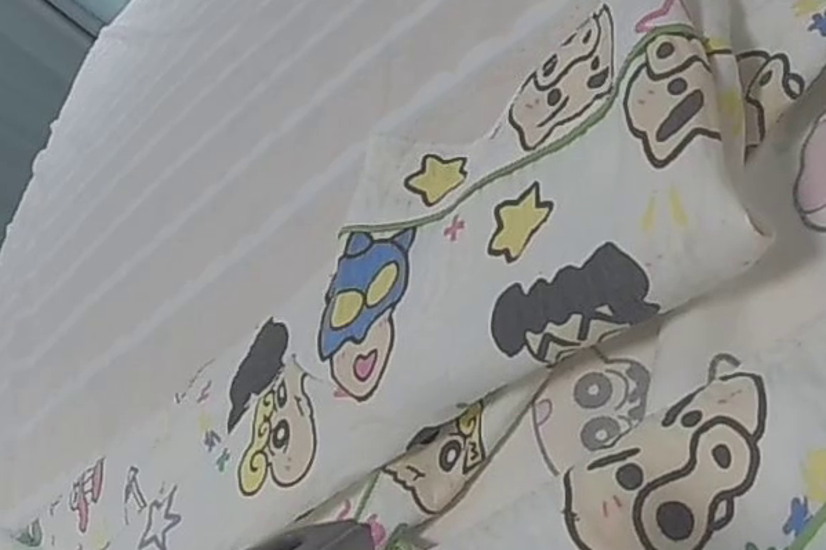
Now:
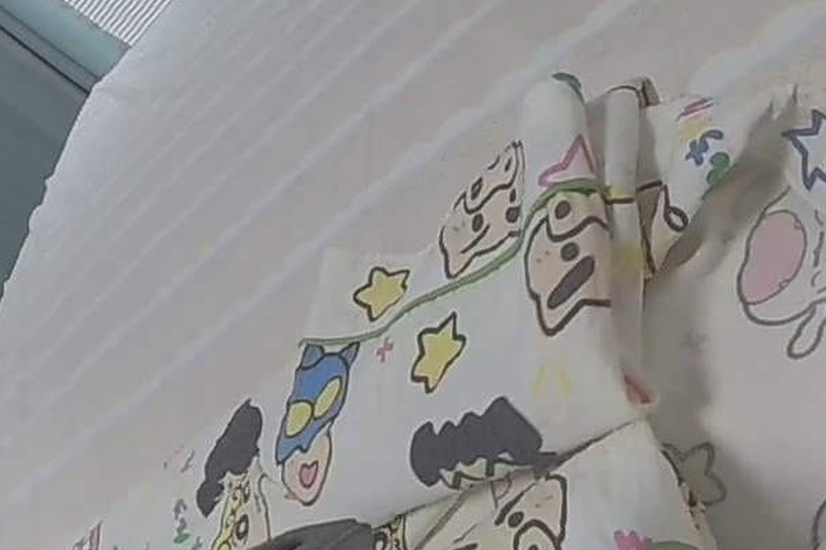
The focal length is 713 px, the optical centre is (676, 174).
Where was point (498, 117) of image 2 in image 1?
[526, 45]
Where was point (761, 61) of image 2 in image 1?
out of view
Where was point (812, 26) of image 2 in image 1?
out of view
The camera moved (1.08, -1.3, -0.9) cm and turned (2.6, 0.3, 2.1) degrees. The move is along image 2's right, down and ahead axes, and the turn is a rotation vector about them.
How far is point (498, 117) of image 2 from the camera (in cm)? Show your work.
Match in image 1: (526, 45)
Lens distortion: small
Corrected for the turn = (526, 45) rotated by (-2.6, -0.3, -2.1) degrees = (519, 84)
Parallax in y = 84 - 117 = -33 px
Pixels from centre = 84 - 174 = -90 px
Depth = (focal length × move down - pixels from centre × move ahead) / parallax = (713 × (-1.3) - (-90) × (-0.9)) / (-33) = (-926.9 - 81) / (-33) = -1007.9 / (-33) = 30.5 cm
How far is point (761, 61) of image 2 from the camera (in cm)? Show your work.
Match in image 1: out of view, so can't triangulate
Estimated depth ≈ 23.6 cm
